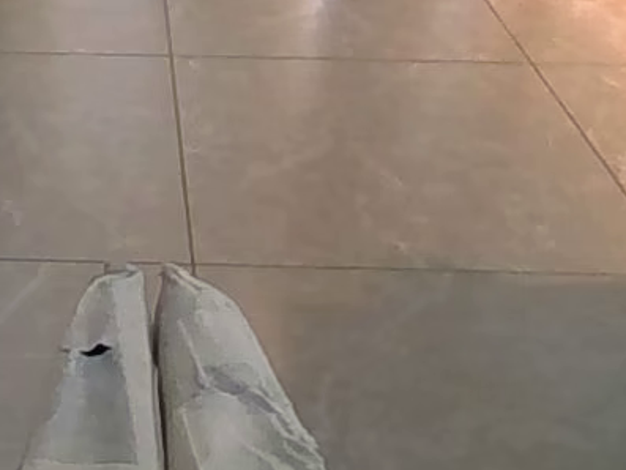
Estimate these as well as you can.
Seen from the camera, the floor seen at x=383, y=149 lies at a depth of 1.61 metres.
Comparing the spot at pixel x=85, y=234 with the spot at pixel x=499, y=145, the object at greater depth is the spot at pixel x=499, y=145.
The spot at pixel x=453, y=166 appears at a camera distance of 1.59 metres.
Measured from the camera, the spot at pixel x=242, y=234 is 1.37 metres away.
The spot at pixel x=420, y=377 lies at roughly 1.18 metres from the camera.
